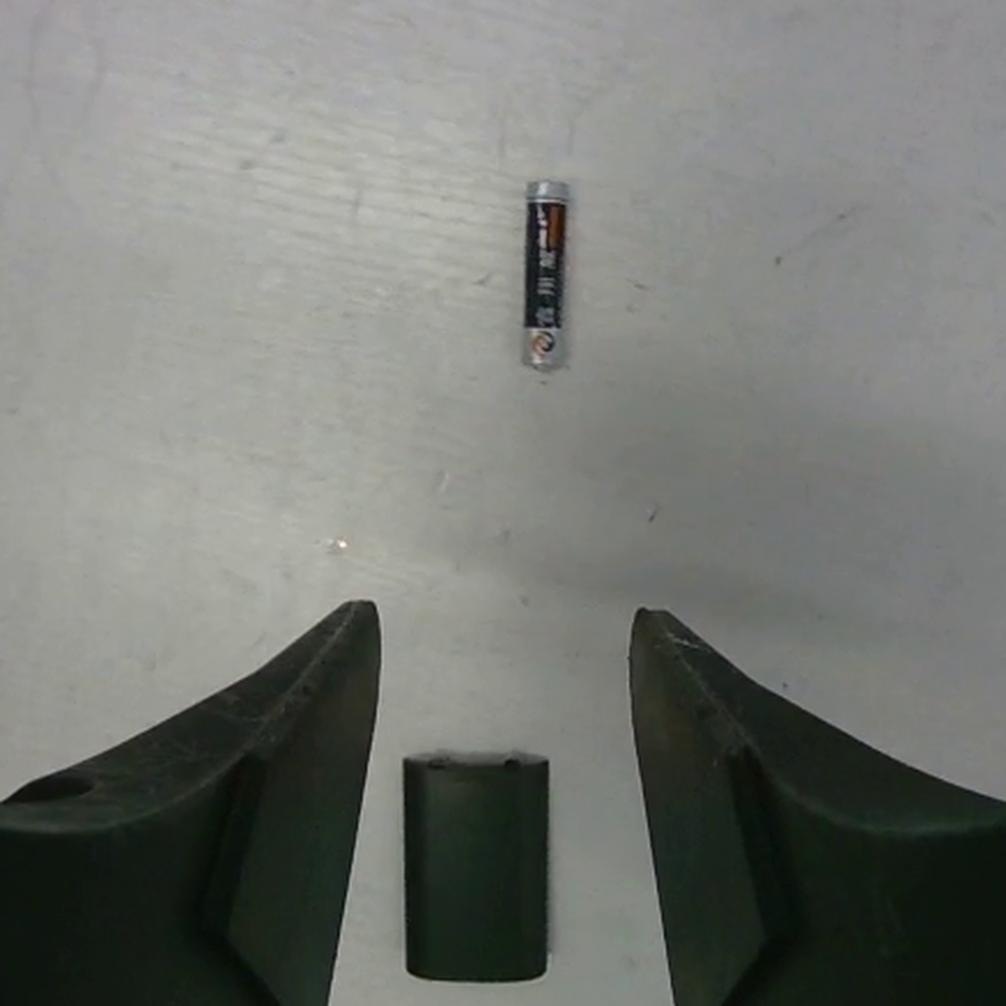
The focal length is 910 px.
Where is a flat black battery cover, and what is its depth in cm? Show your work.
Position in the image: (476, 864)
Edges: (475, 754), (475, 981)
Size in the image = 981 - 754 = 227 px
Actual size ~ 6.5 cm
Distance = focal length * actual size / size in the image = 910 * 6.5 / 227 = 26.1 cm
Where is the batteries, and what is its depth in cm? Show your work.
Position in the image: (545, 274)
Edges: (540, 368), (548, 180)
Size in the image = sqrt((548 - 540)**2 + (368 - 180)**2) = 188 px
Actual size ~ 4.3 cm
Distance = focal length * actual size / size in the image = 910 * 4.3 / 188 = 20.8 cm
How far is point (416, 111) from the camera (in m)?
0.211
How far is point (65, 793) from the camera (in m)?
0.070
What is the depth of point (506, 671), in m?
0.239
